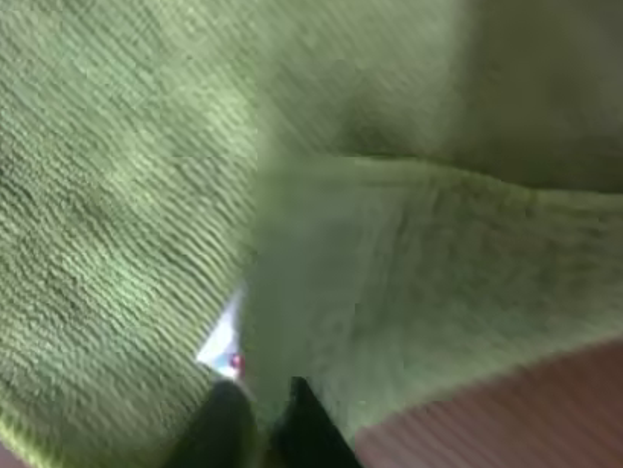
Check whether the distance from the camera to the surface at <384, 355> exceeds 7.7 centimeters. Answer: yes
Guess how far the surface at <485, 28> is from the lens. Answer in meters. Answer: 0.103 meters
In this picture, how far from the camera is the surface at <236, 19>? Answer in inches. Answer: 3.7 inches
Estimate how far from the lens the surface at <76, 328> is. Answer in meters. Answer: 0.108 meters
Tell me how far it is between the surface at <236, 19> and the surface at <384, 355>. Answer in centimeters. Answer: 8.0 centimeters
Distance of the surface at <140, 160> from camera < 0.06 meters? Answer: no
